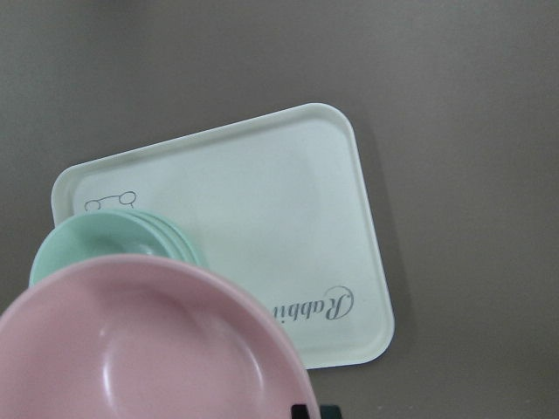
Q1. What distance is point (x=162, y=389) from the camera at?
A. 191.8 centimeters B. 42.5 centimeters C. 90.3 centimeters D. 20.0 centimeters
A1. D

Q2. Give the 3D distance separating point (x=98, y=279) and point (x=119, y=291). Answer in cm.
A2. 1.2 centimeters.

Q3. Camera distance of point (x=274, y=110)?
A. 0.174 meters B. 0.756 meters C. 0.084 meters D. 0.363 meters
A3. D

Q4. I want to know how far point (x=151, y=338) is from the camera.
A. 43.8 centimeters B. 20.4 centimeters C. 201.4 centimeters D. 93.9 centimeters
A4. B

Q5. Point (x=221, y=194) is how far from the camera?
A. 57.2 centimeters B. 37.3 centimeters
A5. B

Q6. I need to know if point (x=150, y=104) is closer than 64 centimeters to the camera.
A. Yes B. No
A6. A

